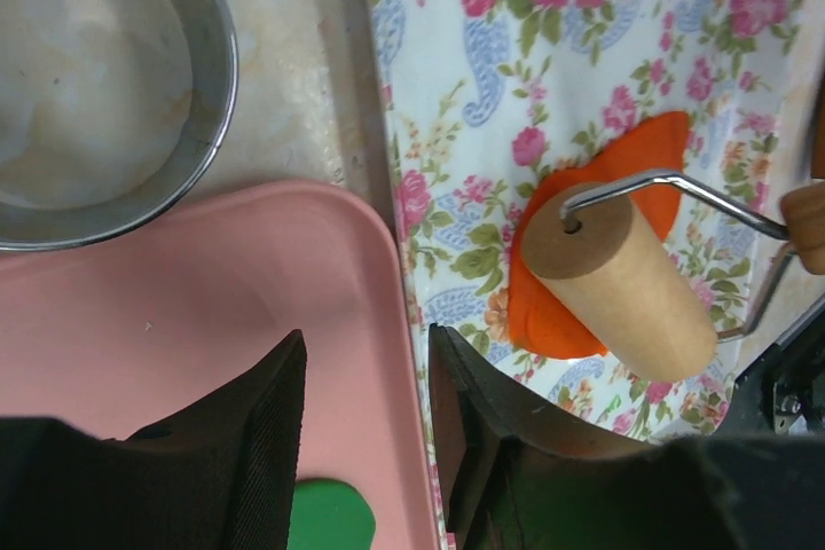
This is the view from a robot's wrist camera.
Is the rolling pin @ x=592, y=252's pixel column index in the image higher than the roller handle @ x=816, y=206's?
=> No.
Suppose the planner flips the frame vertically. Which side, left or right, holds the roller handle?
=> Right.
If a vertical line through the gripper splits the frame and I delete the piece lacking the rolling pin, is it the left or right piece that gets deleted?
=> Left.
